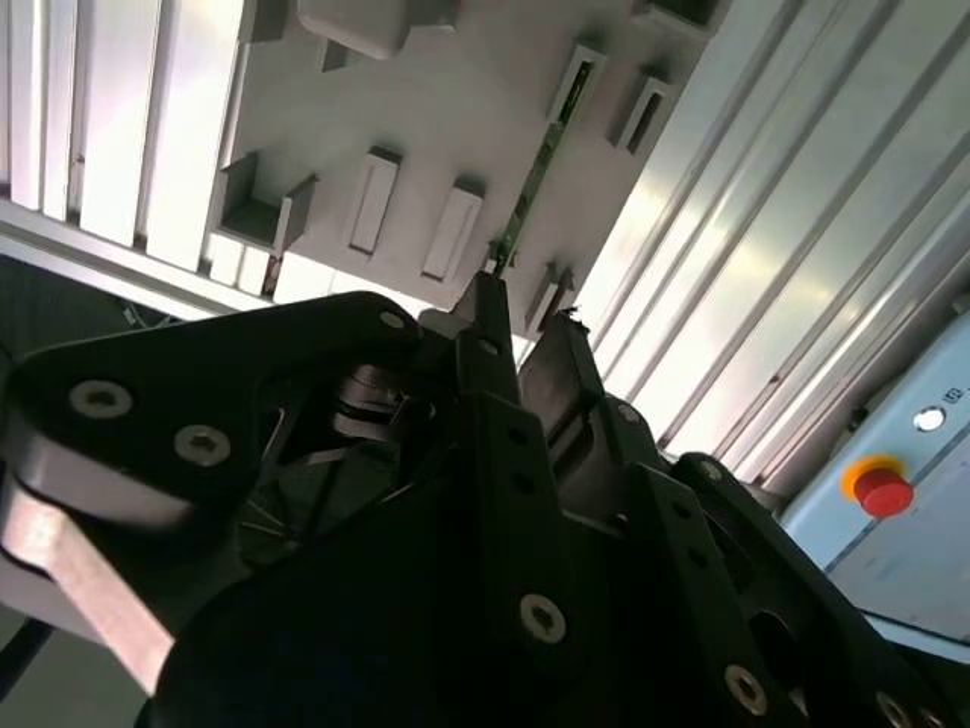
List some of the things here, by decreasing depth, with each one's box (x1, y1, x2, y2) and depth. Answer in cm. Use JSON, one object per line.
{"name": "light blue control panel", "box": [781, 314, 970, 663], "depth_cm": 41.2}
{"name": "red emergency stop button", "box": [853, 467, 914, 519], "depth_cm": 34.8}

